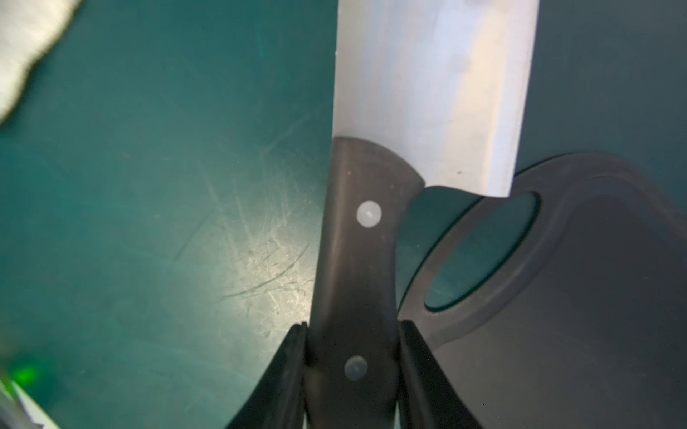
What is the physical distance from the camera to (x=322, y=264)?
0.258 ft

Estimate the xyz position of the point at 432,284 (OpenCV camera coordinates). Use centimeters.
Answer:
(6.2, 4.7, 16.1)

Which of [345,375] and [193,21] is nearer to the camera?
[345,375]

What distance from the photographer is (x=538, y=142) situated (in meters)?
0.155

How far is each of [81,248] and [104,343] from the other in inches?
2.54

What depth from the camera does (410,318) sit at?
0.163 metres

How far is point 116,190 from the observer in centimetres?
16.3

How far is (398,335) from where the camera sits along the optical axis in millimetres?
77

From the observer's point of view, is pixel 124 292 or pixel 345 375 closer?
pixel 345 375

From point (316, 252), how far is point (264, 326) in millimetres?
61

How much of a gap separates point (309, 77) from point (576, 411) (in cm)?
27.5

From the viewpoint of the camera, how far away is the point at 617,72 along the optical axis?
15.1cm

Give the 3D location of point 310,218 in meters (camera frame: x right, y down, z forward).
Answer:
(-0.020, 0.005, 0.161)

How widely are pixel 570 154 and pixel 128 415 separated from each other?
345 mm

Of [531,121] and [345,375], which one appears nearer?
[345,375]

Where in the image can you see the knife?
(428, 82)

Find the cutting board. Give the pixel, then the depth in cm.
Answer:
[595,297], 15.8 cm

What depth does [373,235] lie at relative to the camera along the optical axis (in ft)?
0.262

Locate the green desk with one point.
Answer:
(148, 186)

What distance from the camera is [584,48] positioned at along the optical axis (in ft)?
0.495
